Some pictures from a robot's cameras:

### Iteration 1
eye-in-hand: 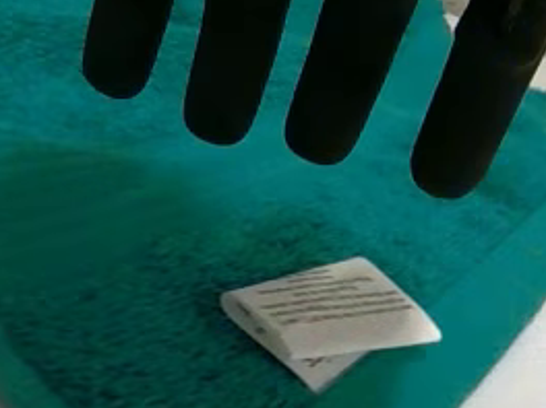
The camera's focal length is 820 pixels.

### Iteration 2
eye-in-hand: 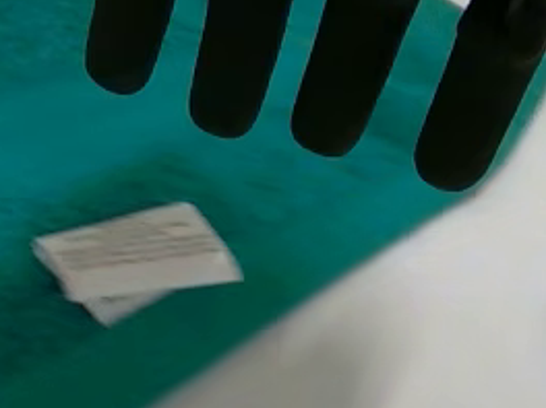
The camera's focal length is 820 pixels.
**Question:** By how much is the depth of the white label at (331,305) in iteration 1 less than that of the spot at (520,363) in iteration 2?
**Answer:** 2 inches

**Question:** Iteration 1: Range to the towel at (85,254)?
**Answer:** roughly 7 inches

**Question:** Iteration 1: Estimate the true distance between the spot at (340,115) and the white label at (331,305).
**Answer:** roughly 2 inches

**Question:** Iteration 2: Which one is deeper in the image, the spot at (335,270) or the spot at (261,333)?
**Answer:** the spot at (335,270)

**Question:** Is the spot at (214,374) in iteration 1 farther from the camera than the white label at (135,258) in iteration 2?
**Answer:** no

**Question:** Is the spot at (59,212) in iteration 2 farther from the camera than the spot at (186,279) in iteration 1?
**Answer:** yes

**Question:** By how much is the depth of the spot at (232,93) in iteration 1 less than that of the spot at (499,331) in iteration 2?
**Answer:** 4 inches

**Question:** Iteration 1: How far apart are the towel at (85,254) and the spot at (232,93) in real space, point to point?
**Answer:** roughly 2 inches

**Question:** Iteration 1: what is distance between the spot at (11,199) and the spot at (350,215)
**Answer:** roughly 4 inches

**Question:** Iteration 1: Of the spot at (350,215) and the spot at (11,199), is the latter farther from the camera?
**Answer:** no

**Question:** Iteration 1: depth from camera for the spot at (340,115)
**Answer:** roughly 6 inches

